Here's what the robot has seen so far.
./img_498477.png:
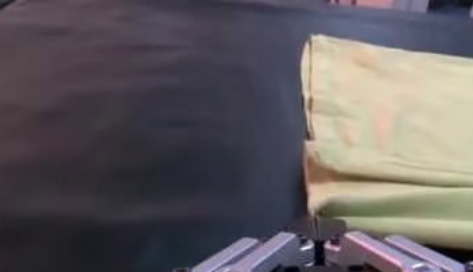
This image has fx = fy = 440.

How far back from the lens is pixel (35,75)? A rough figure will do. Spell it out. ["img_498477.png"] four hundred fourteen millimetres
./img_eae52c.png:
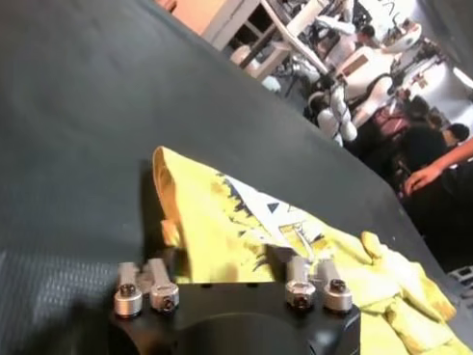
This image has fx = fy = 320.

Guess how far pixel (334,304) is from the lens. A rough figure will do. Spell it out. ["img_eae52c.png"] one hundred fifty-nine millimetres
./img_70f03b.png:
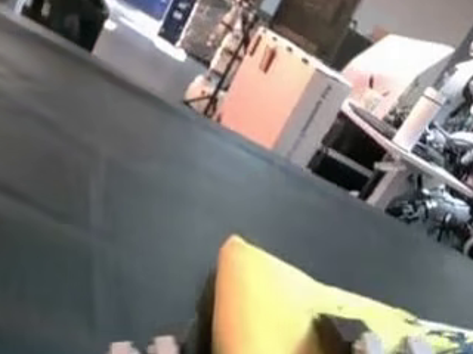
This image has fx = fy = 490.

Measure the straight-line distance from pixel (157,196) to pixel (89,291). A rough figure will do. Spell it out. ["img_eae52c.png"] ninety-seven millimetres
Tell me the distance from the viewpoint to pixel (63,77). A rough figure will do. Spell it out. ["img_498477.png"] four hundred fourteen millimetres
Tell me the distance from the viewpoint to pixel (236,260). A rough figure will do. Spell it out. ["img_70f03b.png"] two hundred sixty-five millimetres
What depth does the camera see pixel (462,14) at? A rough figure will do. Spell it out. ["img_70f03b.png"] seven thousand four hundred four millimetres
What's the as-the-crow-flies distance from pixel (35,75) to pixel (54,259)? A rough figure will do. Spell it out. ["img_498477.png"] two hundred twenty millimetres
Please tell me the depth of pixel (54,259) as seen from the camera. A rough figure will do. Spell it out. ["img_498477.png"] two hundred forty-six millimetres
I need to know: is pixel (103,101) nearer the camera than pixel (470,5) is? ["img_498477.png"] yes
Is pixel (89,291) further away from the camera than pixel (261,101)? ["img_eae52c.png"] no
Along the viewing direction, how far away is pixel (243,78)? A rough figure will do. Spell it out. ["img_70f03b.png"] one thousand seven hundred fifty-two millimetres
